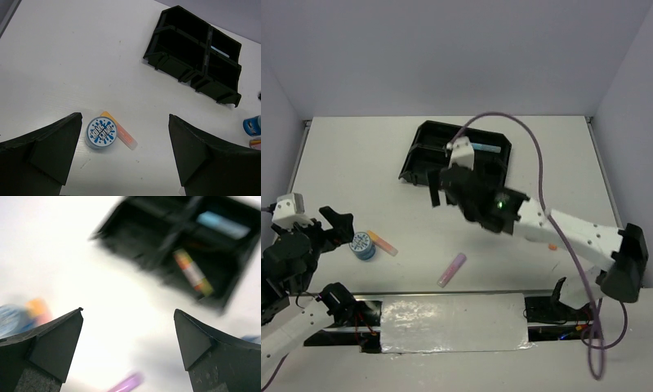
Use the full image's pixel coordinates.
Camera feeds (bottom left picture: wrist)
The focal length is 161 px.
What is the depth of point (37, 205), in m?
0.474
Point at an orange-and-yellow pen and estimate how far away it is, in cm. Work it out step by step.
Location: (191, 271)
Edges: (177, 250), (208, 296)
Span in pixels = √((208 − 177)² + (296 − 250)²) = 55 px
Actual span ≈ 13.4 cm
Depth = focal length × actual span ÷ span in pixels = 161 × 13.4 ÷ 55 = 39.2 cm
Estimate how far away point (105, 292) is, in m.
0.399
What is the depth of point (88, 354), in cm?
36.9
